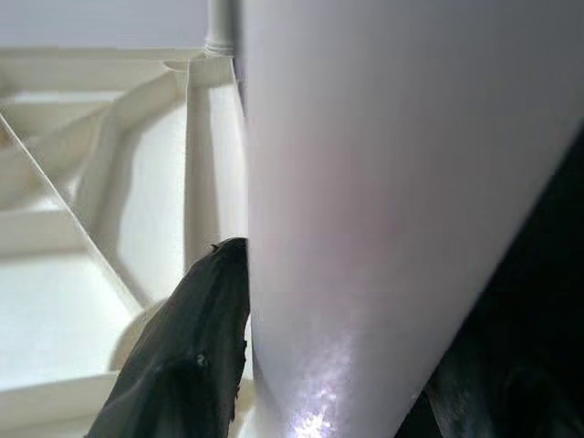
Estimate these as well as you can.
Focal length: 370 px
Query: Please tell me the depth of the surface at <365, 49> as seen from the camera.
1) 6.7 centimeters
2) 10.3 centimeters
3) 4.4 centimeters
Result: 3
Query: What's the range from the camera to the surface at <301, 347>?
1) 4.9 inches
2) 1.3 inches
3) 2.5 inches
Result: 3
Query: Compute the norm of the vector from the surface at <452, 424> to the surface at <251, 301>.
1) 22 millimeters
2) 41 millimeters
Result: 2
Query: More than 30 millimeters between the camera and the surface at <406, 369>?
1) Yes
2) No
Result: 1
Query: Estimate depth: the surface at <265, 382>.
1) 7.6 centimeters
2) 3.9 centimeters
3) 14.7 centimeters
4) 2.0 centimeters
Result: 1
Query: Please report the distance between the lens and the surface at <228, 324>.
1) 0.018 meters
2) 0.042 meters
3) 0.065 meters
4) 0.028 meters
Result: 3
